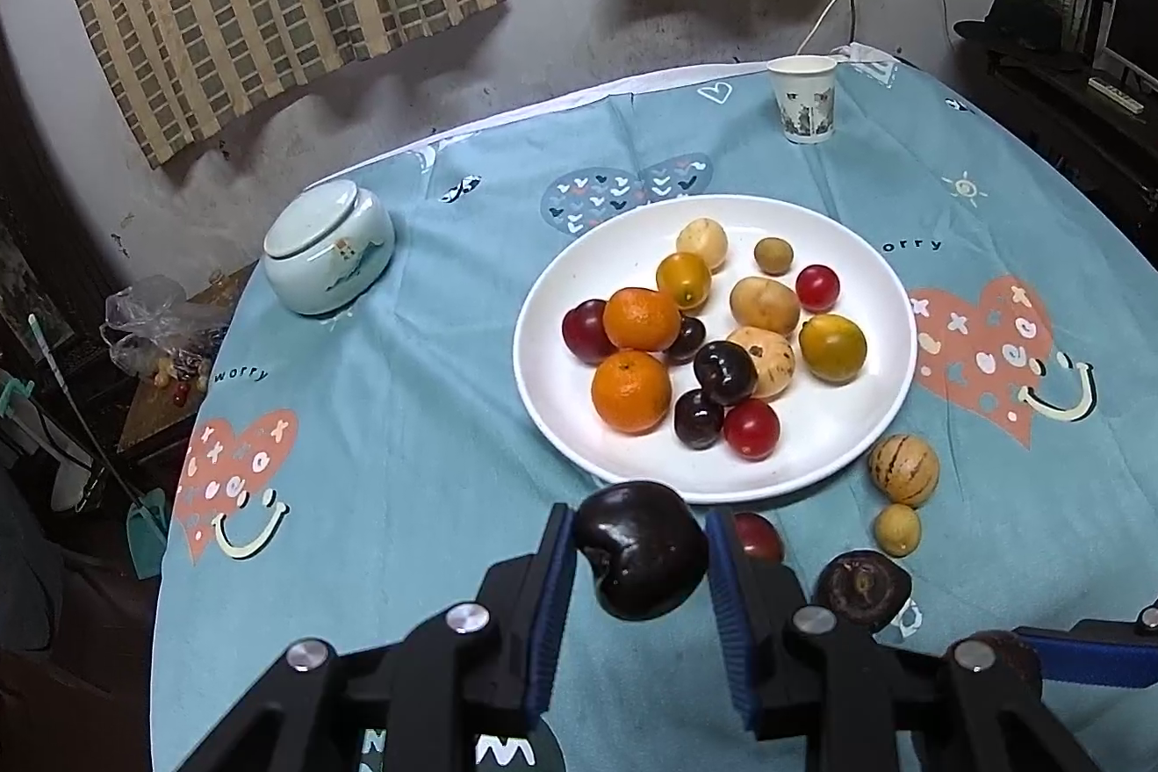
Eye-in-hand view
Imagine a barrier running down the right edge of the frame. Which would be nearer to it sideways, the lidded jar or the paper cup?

The paper cup.

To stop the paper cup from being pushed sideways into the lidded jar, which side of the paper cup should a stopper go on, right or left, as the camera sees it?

Left.

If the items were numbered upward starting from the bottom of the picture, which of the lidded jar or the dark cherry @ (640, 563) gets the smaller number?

The dark cherry.

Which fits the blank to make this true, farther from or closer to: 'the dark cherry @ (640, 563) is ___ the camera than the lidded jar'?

Closer to.

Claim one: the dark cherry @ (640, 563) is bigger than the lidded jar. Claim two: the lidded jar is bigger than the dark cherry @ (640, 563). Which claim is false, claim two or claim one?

Claim one.

